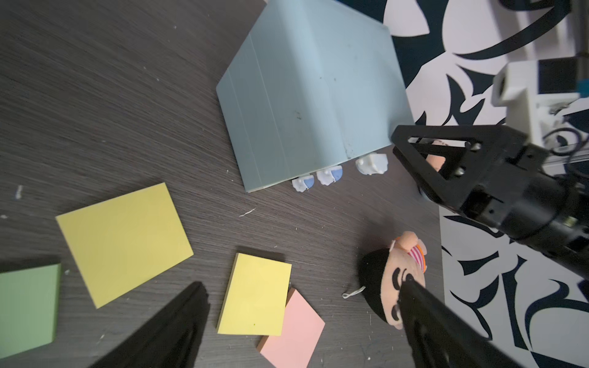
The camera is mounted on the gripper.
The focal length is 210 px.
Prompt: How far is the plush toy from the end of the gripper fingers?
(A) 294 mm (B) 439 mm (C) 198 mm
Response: A

